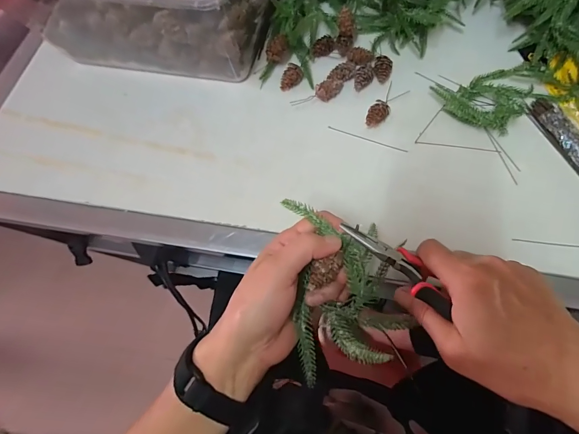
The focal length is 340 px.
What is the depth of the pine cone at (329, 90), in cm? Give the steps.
Opposite edges: (316, 97), (341, 81)
Physical size ≈ 3.8 cm
Apparent size = √((341 − 316)² + (97 − 81)²) = 30 px
Distance = focal length × physical size ÷ apparent size = 340 × 3.8 ÷ 30 = 43.1 cm
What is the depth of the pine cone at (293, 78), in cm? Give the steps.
Opposite edges: (297, 65), (284, 91)
Physical size ≈ 3.8 cm
Apparent size = √((297 − 284)² + (91 − 65)²) = 29 px
Distance = focal length × physical size ÷ apparent size = 340 × 3.8 ÷ 29 = 44.6 cm
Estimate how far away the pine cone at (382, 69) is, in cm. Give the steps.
Opposite edges: (382, 55), (382, 83)
Physical size ≈ 3.7 cm
Apparent size = 83 − 55 = 28 px
Distance = focal length × physical size ÷ apparent size = 340 × 3.7 ÷ 28 = 44.9 cm
